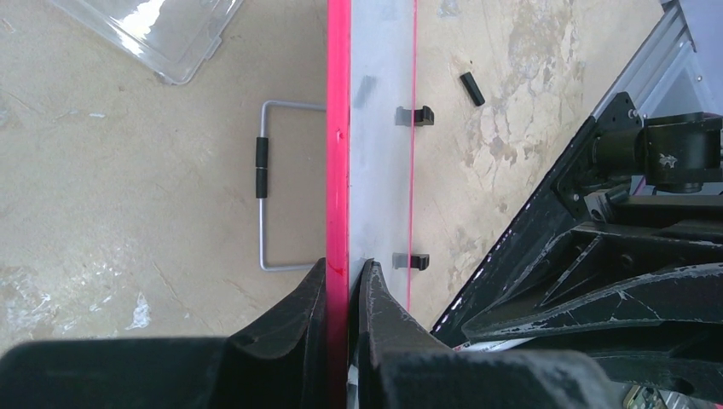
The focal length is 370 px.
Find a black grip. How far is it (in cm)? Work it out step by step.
Position in the image: (262, 172)
Edges: (261, 168), (261, 198)
Span in the image = 198 - 168 = 30 px
True span: about 2.6 cm
Depth = focal length * true span / span in the image = 370 * 2.6 / 30 = 32.1 cm
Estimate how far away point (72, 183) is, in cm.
26.7
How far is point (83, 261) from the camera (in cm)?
27.4
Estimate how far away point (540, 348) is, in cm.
16.4
